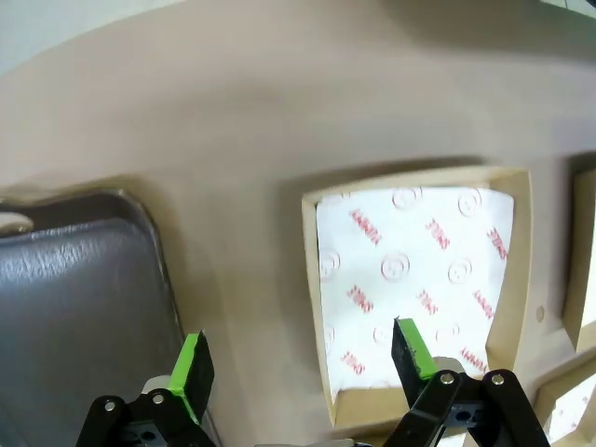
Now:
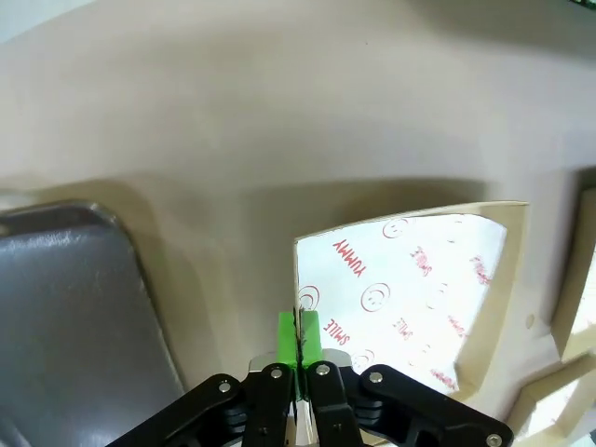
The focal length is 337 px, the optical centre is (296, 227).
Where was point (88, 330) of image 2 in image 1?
[103, 325]
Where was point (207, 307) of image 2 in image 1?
[222, 298]
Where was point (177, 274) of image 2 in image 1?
[194, 264]
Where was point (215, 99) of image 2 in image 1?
[232, 101]
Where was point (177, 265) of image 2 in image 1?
[194, 256]
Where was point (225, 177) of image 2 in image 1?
[241, 170]
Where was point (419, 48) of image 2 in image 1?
[409, 53]
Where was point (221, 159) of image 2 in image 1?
[237, 154]
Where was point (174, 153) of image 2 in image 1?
[195, 149]
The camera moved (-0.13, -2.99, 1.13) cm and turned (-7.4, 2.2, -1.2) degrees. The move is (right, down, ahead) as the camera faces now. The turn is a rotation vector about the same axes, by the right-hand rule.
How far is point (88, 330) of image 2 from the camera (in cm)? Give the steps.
Match in image 1: (103, 325)
Lens distortion: too large to triangulate
Depth ≈ 18.5 cm
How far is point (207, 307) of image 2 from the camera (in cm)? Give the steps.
Match in image 1: (222, 298)
Lens distortion: small
Corrected for the turn = (222, 298) rotated by (7.4, -2.2, 1.2) degrees = (209, 252)
Shift in y = 252 − 307 = -55 px
Pixels from centre = 252 − 227 = 25 px
Depth = (focal length × move down − pixels from centre × move ahead) ÷ shift = (337 × (-2.99) − 25 × 1.13) ÷ (-55) = (-1007.63 − 28.25) ÷ (-55) = -1035.88 ÷ (-55) = 18.8 cm
